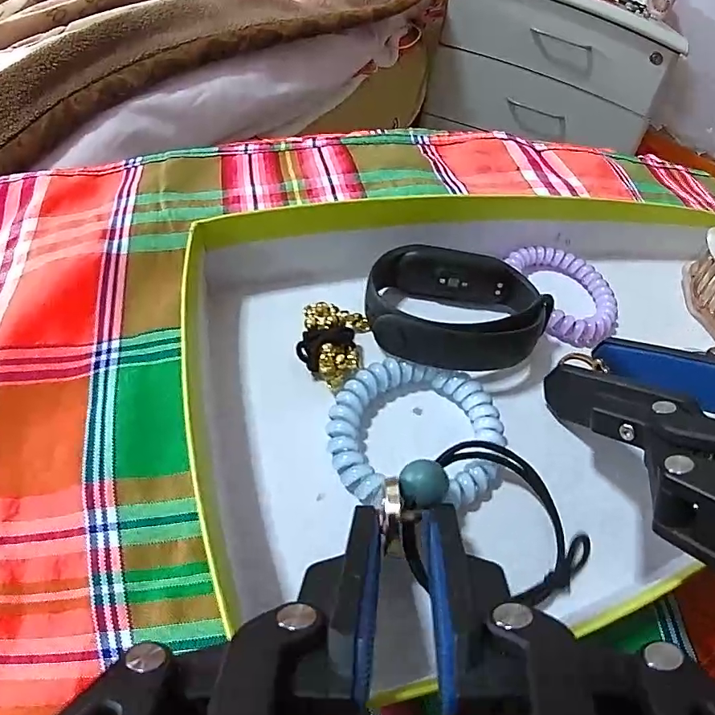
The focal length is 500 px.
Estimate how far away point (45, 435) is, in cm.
12.9
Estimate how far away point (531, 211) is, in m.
0.195
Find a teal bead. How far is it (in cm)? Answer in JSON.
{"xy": [423, 484], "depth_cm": 12.1}
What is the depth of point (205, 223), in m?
0.151
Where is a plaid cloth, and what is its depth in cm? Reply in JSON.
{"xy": [26, 523], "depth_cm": 11.3}
